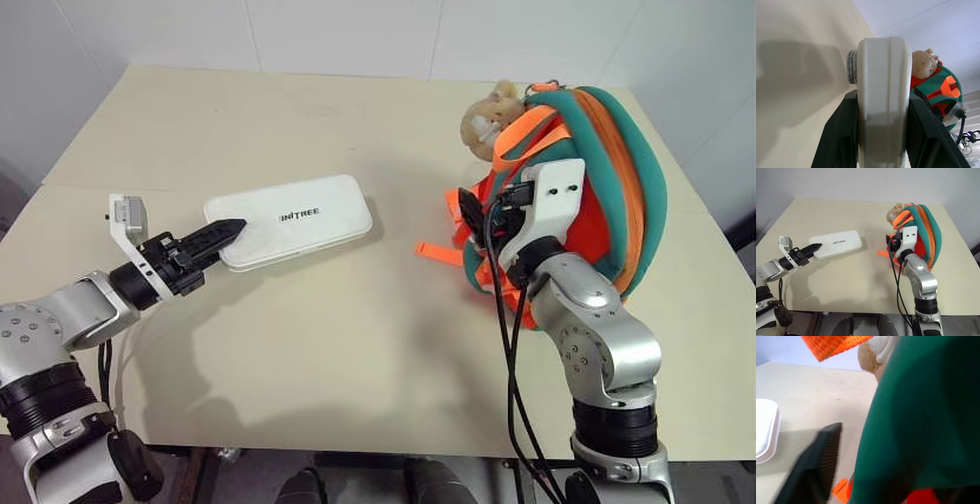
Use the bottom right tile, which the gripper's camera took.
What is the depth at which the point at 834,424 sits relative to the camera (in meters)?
0.098

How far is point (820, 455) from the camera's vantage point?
0.064 m

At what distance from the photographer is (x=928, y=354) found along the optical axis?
47 millimetres

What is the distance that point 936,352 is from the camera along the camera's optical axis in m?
0.047

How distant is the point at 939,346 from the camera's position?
4.7cm

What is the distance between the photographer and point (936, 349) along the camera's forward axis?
0.154ft

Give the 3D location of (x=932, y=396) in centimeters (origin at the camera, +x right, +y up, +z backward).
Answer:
(2.6, 0.9, -5.4)

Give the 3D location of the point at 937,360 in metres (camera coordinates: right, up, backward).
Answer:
(0.025, 0.021, -0.048)

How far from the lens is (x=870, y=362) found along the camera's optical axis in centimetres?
12.6

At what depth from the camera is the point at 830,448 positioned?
72mm

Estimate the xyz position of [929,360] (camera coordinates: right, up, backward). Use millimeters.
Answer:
(22, 21, -48)

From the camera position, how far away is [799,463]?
2.47 inches
